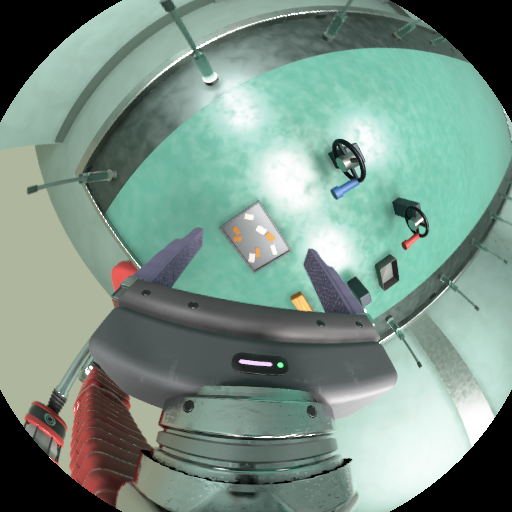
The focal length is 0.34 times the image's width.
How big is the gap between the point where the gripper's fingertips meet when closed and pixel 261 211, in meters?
0.307

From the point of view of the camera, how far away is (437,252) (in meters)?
0.539

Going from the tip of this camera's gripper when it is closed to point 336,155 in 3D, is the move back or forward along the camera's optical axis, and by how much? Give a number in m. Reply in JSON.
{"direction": "forward", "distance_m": 0.129}

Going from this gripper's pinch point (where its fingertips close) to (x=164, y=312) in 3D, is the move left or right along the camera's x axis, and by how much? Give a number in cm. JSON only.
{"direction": "left", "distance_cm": 3.6}

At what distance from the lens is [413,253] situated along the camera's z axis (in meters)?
0.545

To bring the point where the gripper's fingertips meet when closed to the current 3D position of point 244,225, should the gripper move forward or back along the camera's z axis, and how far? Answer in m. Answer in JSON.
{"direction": "forward", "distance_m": 0.301}

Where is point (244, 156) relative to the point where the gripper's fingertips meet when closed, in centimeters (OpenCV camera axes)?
(-3.1, -26.6, 22.1)

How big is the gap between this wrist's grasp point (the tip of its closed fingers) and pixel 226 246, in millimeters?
348

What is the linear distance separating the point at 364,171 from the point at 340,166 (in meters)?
0.063

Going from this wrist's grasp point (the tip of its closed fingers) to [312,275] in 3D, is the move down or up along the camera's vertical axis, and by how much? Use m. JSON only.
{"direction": "down", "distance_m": 0.032}

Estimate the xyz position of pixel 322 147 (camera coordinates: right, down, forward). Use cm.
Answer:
(19.2, -31.4, 41.0)

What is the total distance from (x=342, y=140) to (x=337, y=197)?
0.126m

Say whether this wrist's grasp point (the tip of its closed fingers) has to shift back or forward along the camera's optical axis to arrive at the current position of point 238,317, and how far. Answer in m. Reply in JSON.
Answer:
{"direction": "back", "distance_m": 0.139}

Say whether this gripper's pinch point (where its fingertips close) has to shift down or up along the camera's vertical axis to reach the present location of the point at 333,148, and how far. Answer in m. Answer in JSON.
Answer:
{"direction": "up", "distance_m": 0.237}

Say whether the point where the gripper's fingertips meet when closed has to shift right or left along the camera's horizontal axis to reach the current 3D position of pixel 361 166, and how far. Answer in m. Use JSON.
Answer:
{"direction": "right", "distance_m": 0.208}

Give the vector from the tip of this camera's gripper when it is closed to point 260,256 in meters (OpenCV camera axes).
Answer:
(0.015, 0.012, 0.343)

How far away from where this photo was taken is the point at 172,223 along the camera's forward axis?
1.675 ft

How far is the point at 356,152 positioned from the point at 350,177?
0.093m

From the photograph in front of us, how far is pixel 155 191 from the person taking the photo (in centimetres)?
46.5

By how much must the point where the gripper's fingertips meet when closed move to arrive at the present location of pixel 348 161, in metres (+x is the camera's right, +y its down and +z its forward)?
(0.196, -0.188, 0.085)
